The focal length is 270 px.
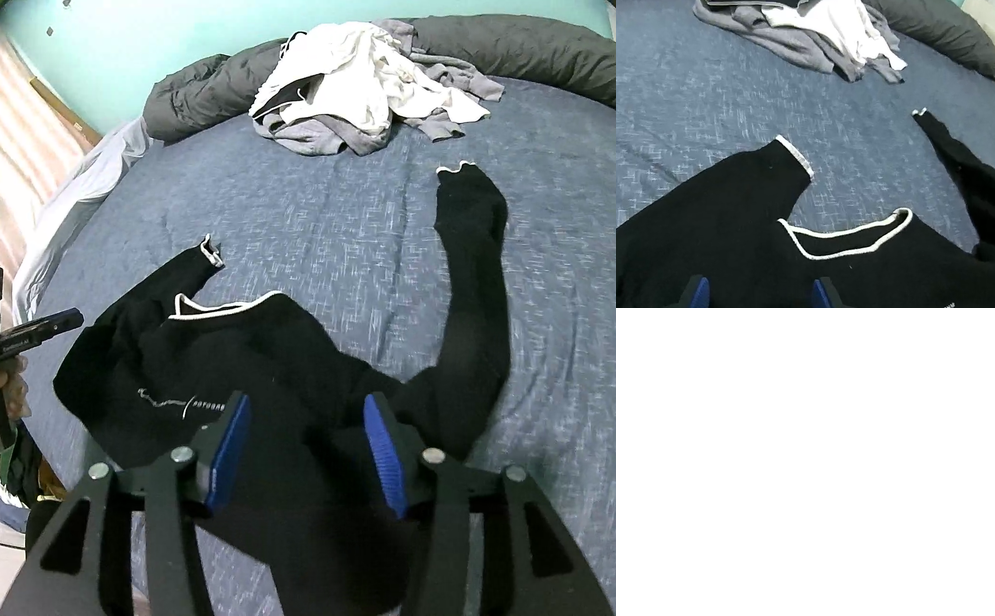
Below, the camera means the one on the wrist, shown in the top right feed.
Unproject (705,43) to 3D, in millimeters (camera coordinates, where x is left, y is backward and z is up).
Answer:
(165, -433, 203)

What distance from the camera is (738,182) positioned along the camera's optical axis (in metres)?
0.253

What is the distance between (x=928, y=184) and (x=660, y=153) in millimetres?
371

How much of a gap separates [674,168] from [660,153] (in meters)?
0.026

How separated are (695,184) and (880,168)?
0.243m

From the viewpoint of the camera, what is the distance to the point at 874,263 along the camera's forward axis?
0.235 m

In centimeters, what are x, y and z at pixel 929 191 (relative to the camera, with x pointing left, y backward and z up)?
(-19.0, -38.3, -4.7)

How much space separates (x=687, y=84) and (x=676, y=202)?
0.199 m

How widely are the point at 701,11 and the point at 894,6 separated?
61.0cm

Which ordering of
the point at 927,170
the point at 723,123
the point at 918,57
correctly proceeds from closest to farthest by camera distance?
the point at 723,123
the point at 927,170
the point at 918,57

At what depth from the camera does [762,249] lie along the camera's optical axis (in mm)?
210

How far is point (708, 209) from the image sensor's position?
0.722 ft

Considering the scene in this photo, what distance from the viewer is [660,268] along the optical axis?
0.550 feet

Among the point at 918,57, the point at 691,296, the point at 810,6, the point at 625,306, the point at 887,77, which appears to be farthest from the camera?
the point at 918,57

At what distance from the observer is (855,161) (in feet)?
1.173

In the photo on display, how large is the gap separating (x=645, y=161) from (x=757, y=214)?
130mm

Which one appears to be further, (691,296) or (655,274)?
(655,274)

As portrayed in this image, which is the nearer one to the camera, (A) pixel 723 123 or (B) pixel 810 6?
(A) pixel 723 123

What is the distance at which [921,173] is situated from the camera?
0.402 metres

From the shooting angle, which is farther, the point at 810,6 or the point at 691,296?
the point at 810,6

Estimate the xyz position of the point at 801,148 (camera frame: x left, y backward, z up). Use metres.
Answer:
(0.006, -0.336, 0.007)

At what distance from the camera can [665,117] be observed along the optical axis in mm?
296

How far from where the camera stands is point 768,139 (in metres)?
0.327
